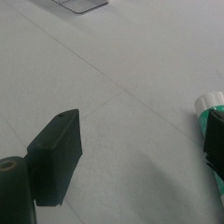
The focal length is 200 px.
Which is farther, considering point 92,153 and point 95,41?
point 95,41

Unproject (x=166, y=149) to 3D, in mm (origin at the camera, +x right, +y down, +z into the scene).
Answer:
(40, 27, 147)

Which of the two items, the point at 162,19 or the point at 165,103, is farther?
the point at 162,19

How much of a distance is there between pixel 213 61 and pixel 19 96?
195mm

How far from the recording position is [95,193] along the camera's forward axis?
129mm

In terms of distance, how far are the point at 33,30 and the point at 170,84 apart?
0.177m

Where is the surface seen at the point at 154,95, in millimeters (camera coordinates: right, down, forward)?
(38, -15, 180)

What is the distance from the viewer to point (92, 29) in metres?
0.250

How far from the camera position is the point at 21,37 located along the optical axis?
239mm

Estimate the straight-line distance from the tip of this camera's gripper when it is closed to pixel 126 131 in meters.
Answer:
0.047

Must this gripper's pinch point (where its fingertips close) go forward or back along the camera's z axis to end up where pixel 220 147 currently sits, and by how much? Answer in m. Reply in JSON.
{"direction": "back", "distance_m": 0.028}

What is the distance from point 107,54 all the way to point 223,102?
0.127 m

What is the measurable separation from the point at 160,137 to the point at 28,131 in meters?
0.101

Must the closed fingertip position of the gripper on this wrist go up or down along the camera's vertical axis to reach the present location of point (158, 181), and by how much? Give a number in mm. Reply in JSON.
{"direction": "down", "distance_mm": 40}

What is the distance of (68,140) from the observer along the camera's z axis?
0.272 ft

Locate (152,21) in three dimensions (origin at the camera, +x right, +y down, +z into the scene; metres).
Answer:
(0.053, -0.117, 0.260)

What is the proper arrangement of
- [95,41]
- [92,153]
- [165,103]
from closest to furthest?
[92,153] → [165,103] → [95,41]

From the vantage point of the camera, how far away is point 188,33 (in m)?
0.244

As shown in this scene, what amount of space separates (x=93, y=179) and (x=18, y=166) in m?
0.077

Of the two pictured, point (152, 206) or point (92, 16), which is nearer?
point (152, 206)

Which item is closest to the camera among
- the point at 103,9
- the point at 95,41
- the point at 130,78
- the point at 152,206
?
the point at 152,206

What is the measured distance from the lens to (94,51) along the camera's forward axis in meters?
0.221

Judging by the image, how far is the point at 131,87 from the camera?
187mm

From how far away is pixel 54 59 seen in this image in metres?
0.214

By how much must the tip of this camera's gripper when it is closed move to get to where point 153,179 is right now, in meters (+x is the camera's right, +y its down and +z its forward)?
(0.012, 0.039, 0.022)

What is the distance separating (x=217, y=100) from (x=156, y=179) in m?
0.073

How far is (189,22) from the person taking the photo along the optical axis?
259 mm
